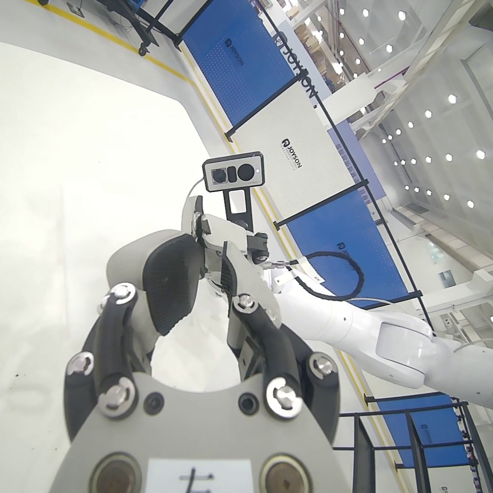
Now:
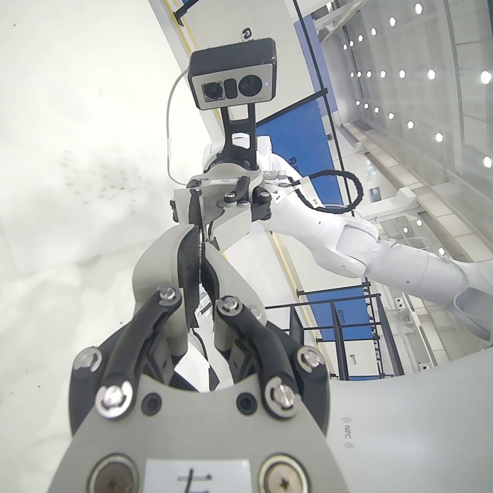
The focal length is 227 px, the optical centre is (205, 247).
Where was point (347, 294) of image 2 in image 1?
[430, 403]
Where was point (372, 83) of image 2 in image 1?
[418, 169]
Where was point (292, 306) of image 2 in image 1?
[357, 415]
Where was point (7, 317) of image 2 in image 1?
[44, 376]
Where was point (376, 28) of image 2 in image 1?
[413, 121]
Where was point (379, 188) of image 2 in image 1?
[450, 271]
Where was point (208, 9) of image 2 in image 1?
[253, 128]
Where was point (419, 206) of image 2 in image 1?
out of view
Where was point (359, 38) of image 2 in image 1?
[397, 132]
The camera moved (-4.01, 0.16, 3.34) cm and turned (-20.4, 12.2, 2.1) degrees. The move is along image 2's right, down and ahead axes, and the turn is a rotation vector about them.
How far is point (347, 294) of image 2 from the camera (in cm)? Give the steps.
Match in image 1: (430, 403)
Lens distortion: too large to triangulate
Depth by eye ~ 357.0 cm
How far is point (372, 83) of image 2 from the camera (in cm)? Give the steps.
Match in image 1: (418, 169)
Lens distortion: too large to triangulate
Depth by eye ~ 564.5 cm
